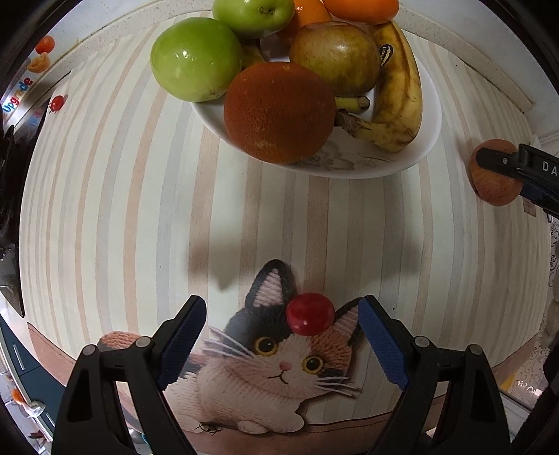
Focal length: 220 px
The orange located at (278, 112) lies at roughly 7.5 cm from the camera.
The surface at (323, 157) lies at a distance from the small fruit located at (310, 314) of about 9.9 cm.
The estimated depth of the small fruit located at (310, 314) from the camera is 12.3 cm.
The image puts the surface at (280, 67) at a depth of 6.9 cm.
